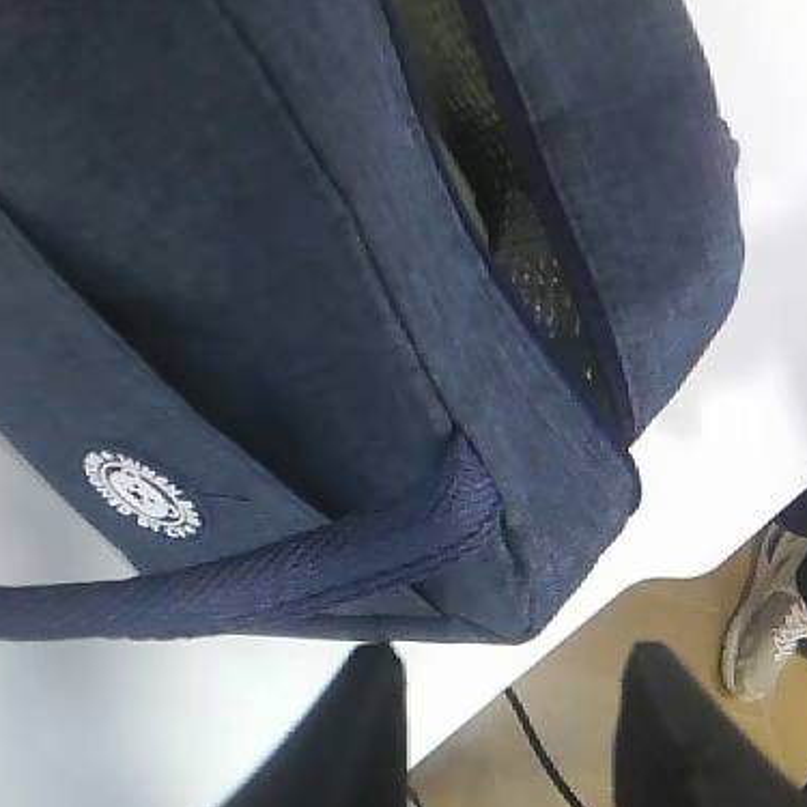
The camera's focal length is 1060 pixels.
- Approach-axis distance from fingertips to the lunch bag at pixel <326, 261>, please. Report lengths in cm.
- 6.3 centimetres
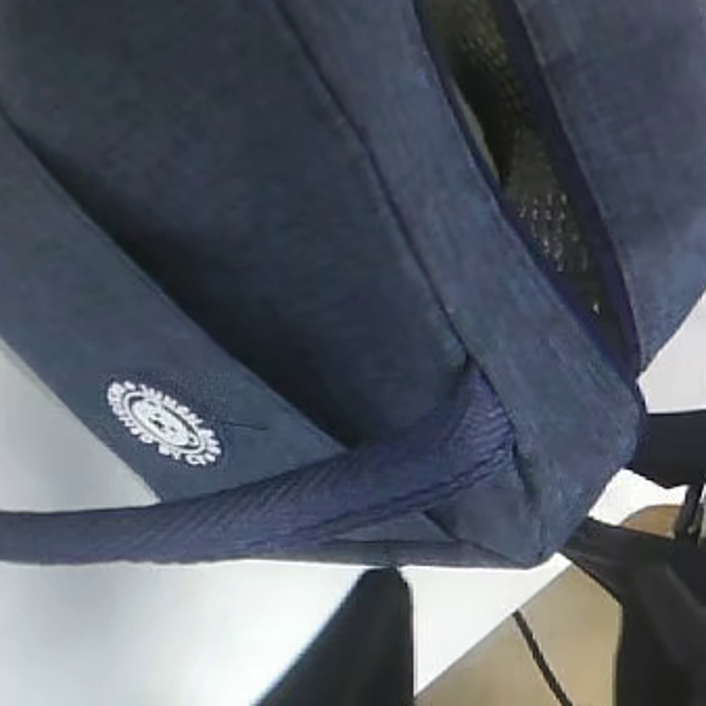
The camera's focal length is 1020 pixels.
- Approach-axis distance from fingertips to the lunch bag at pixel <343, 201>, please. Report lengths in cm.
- 6.1 centimetres
